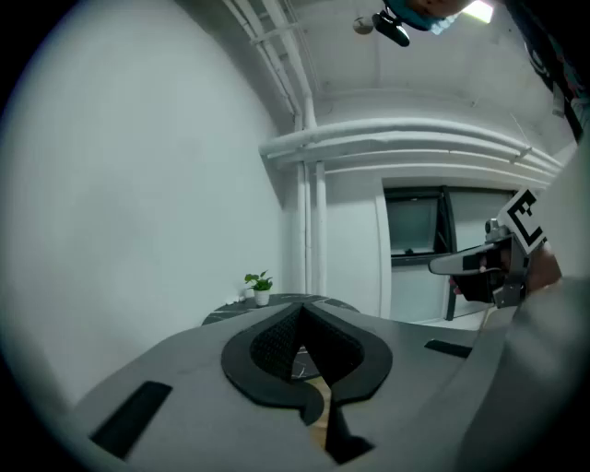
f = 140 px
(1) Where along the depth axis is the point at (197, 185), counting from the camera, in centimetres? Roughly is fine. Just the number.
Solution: 63
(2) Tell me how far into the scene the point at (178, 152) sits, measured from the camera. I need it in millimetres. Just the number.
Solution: 496
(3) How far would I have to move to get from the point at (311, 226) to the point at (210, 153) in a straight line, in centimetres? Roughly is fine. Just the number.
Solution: 98
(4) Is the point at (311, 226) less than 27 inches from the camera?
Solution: No.
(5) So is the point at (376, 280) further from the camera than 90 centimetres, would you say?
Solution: Yes.
